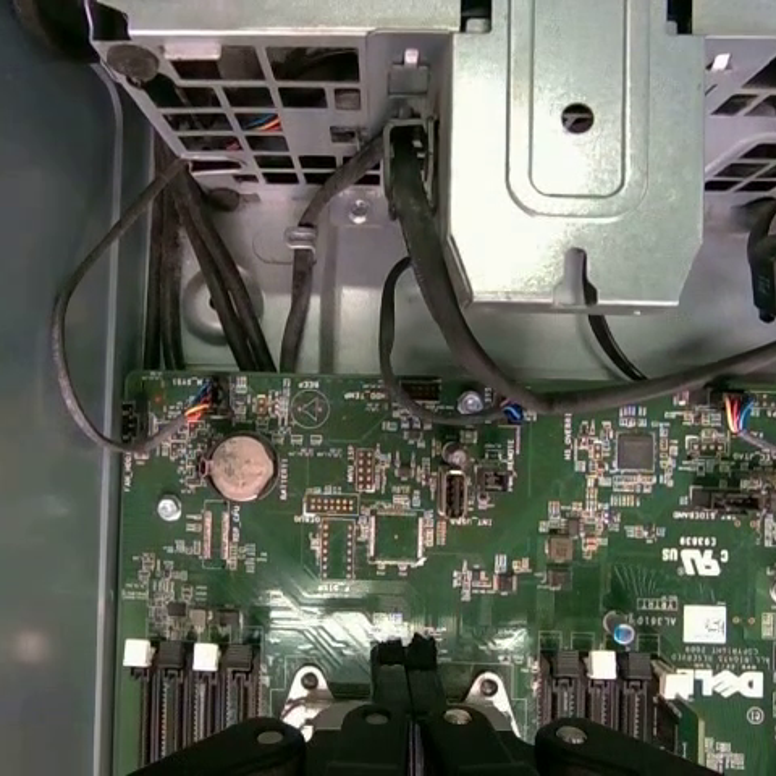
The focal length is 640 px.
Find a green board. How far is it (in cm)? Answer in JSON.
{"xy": [372, 534], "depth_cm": 20.1}
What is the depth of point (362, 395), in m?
0.20
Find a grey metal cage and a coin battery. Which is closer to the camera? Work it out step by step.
Grey metal cage: at (566, 146), depth: about 12.1 cm
Coin battery: at (240, 464), depth: about 19.7 cm
Comparison: 12.1 < 19.7
Closer to the camera: grey metal cage
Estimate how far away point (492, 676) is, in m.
0.20
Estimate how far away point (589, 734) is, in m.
0.10
